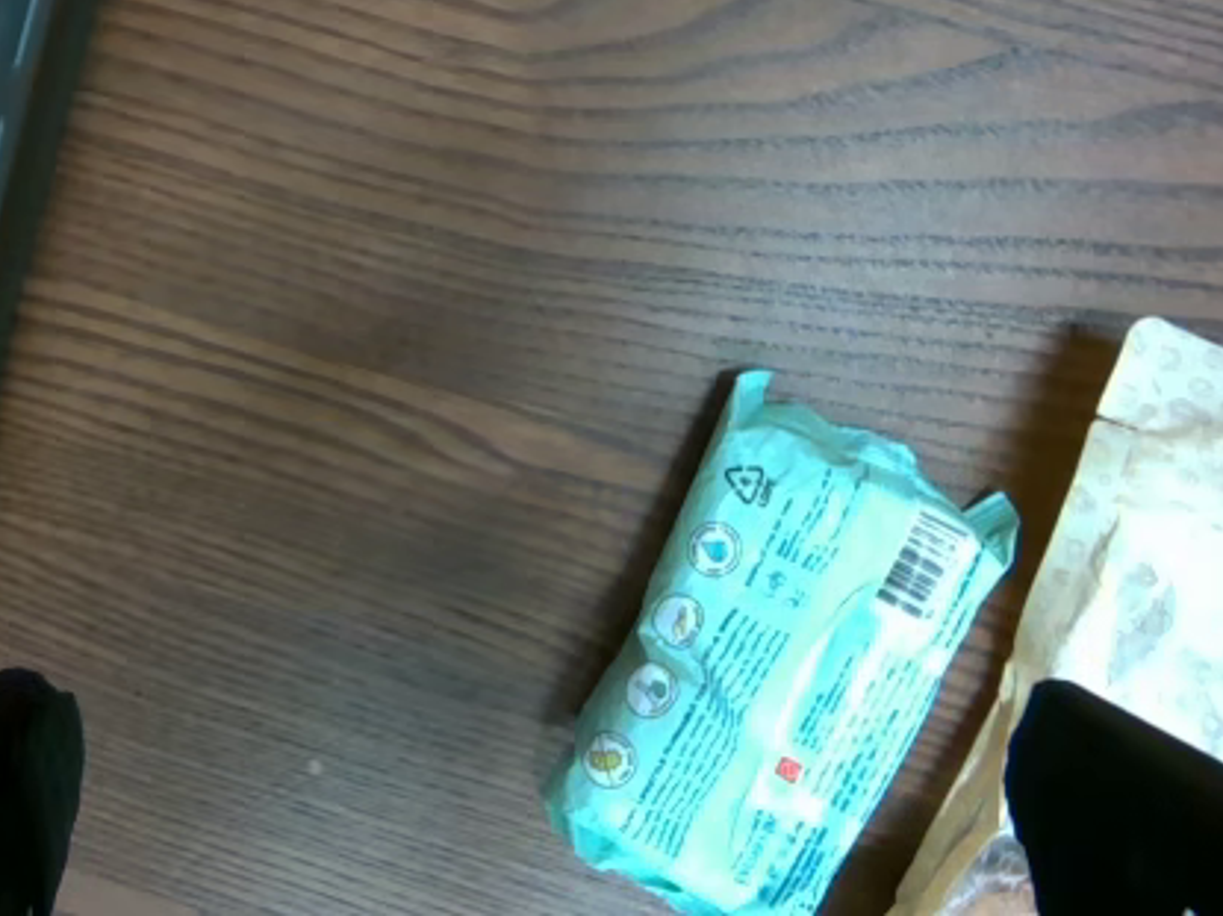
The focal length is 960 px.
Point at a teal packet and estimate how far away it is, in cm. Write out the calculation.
Pixel: (752, 714)
Endpoints: (646, 601), (912, 742)
Span in the image = √((912 − 646)² + (742 − 601)²) = 301 px
Actual span ≈ 7.2 cm
Depth = focal length × actual span / span in the image = 960 × 7.2 / 301 = 23.0 cm
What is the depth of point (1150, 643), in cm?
20.7
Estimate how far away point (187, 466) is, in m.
0.258
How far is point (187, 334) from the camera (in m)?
0.256
